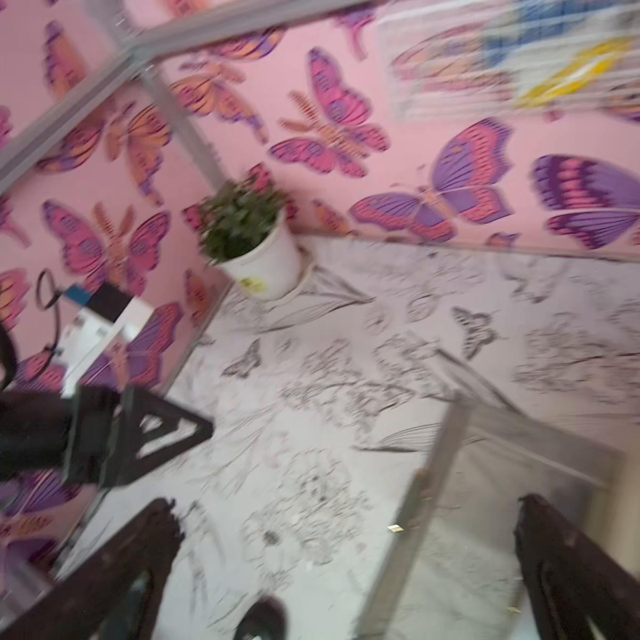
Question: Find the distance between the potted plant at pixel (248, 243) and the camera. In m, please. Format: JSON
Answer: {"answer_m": 0.615}

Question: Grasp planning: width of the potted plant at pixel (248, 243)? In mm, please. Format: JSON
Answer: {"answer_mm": 155}

